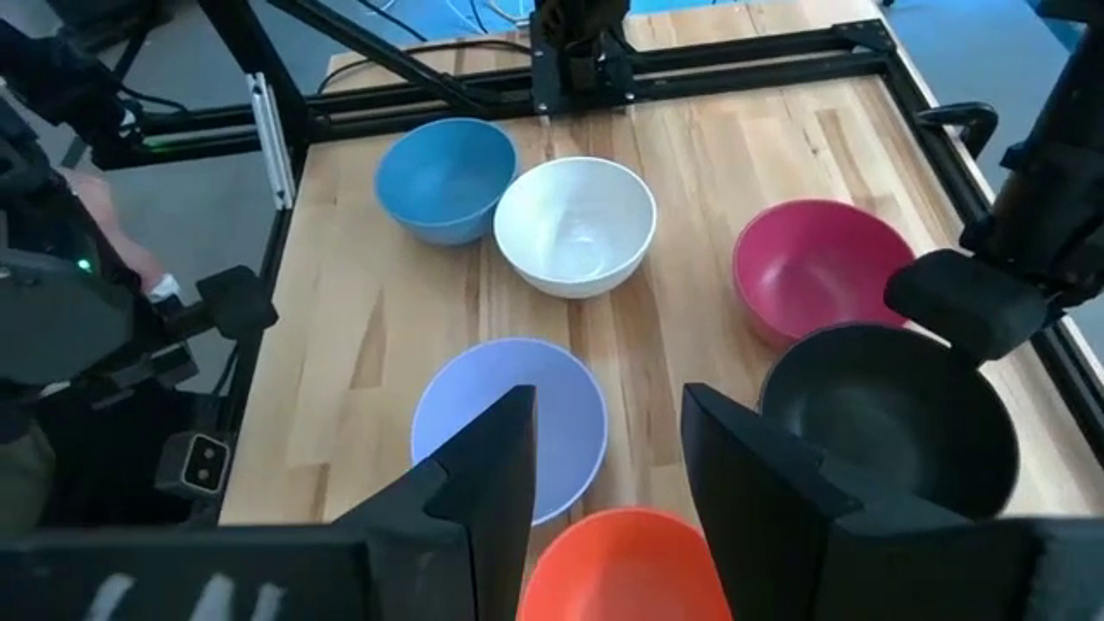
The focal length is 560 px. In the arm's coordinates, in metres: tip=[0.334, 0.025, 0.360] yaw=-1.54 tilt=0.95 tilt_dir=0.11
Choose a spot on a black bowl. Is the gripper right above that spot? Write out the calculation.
Black bowl: pixel (871, 390)
Going straight down, the gripper lands at: (631, 611)
Offset right in the picture ≈ 0.182 m
Offset up in the picture ≈ 0.130 m
Picture right, in the arm's axes = (cos(yaw), sin(yaw)) = (cos(-1.54), sin(-1.54)) = (0.031, -1.000)
Picture up, in the arm's axes = (-sin(yaw), cos(yaw)) = (1.000, 0.031)
Move = offset right × picture right + offset up × picture up = 0.182 × (0.031, -1.000) + 0.130 × (1.000, 0.031) = (0.136, -0.178) m
Goal = tip + move = (0.334, 0.025) + (0.136, -0.178) = (0.470, -0.153) m
Distance to move = √(0.136² + (-0.178)²) = 0.224 m
Lined up (within 0.02 m)? 0.224 ≥ 0.02, so no
